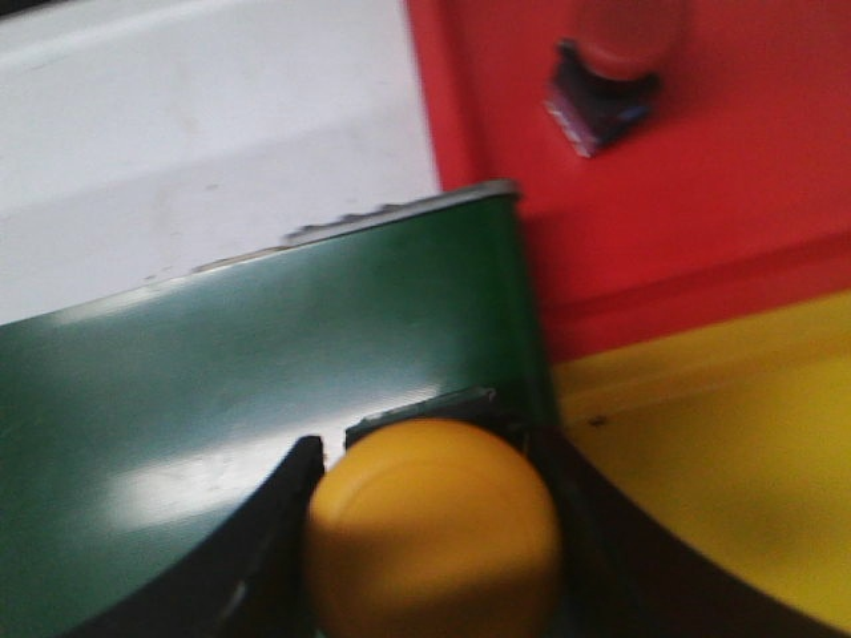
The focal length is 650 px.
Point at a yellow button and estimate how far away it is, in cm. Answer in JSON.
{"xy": [432, 538], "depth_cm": 8.4}
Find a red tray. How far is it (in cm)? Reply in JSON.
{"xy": [713, 218], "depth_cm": 27.6}
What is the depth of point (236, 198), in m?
0.305
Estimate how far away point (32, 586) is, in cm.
21.5
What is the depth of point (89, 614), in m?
0.212
